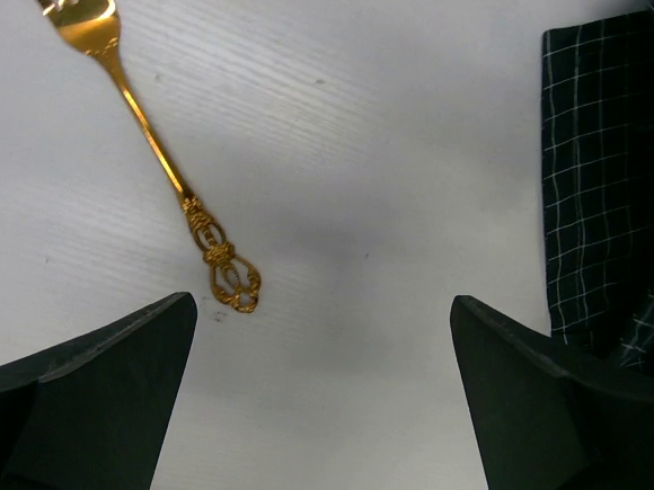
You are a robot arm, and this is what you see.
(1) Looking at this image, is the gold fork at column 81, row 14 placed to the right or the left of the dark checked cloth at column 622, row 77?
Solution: left
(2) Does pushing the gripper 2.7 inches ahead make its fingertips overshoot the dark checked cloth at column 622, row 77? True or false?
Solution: false
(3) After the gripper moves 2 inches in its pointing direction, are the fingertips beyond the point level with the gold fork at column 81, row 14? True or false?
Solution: false
